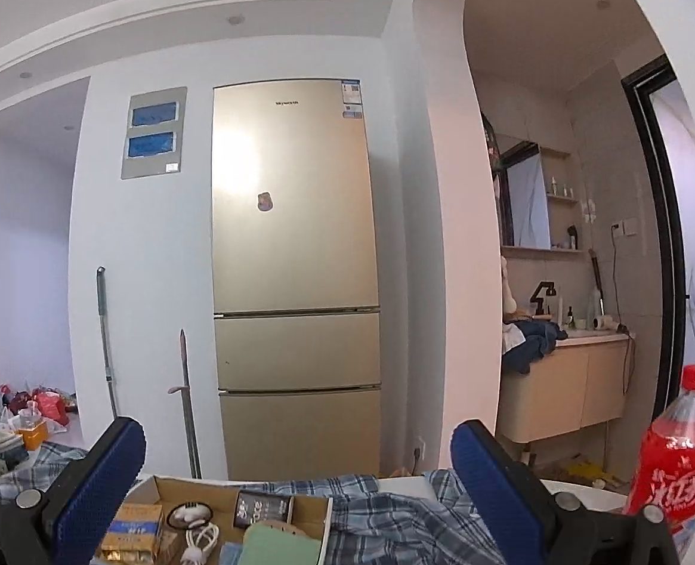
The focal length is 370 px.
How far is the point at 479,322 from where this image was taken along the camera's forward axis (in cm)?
126.8

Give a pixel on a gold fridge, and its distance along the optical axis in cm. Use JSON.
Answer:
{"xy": [297, 275], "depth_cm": 112.1}

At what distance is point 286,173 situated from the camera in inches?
44.59

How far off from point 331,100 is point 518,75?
1381 millimetres

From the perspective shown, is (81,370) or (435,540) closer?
(435,540)

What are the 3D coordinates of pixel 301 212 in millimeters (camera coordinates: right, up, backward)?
(-140, 220, -1132)

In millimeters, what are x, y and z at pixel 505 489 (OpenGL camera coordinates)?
(42, -50, -75)

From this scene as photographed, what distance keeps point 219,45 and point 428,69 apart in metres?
1.16

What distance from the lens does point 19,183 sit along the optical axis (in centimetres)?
217.2

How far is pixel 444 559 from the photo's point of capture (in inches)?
10.38

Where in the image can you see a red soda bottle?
[679, 460]

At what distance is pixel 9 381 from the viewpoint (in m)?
1.96

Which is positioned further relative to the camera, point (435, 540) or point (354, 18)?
point (354, 18)

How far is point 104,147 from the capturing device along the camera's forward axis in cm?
152.7

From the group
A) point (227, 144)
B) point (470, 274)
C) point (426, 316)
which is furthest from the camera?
point (426, 316)

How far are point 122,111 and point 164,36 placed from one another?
492 millimetres

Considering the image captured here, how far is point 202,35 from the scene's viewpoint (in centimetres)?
156.6

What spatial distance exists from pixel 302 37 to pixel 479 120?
3.626 feet

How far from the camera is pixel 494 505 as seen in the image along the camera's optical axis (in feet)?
0.26
